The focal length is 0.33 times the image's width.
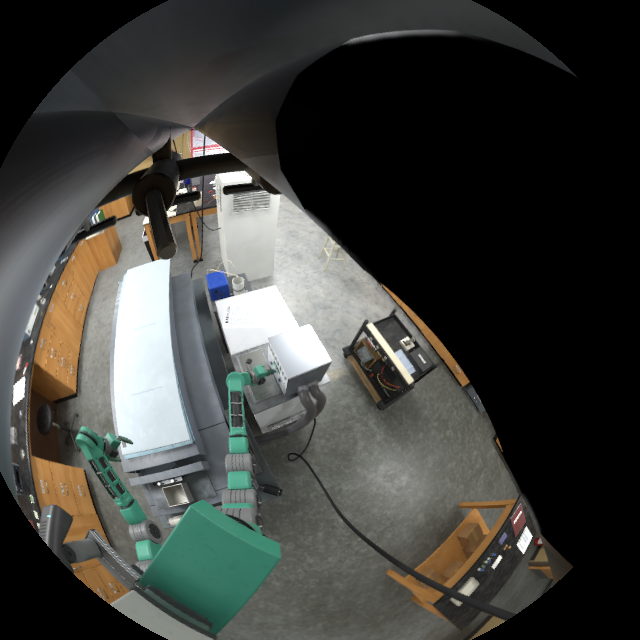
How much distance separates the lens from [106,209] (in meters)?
2.92

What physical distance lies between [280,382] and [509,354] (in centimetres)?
110.3

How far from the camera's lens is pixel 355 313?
2891 mm

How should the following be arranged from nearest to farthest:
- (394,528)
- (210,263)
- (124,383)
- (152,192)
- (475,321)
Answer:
(475,321) < (152,192) < (124,383) < (394,528) < (210,263)

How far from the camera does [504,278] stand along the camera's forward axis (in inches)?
0.77

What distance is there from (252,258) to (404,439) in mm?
2805

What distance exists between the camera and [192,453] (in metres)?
0.79

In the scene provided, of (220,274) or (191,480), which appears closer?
(191,480)

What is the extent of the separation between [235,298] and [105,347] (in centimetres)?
224.4

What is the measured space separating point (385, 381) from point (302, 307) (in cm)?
143.5

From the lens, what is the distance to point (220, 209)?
6.425ft

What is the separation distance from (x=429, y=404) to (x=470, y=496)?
1.42 m

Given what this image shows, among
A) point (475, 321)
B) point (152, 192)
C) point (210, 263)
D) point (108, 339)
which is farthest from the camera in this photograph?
point (210, 263)

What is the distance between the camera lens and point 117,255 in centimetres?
259.7

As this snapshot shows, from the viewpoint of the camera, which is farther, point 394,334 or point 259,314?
point 394,334

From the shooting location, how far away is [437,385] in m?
2.41

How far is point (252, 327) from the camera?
4.269ft

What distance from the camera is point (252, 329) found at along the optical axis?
4.241 ft

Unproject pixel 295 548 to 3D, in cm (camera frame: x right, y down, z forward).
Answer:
(-21.4, 199.4, 108.0)

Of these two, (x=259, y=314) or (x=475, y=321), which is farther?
(x=259, y=314)

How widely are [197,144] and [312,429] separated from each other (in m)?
6.82

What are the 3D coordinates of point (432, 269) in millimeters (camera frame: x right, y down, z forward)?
(14, -6, 24)

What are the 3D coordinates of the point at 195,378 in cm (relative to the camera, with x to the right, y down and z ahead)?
(-79.1, 37.2, 116.3)
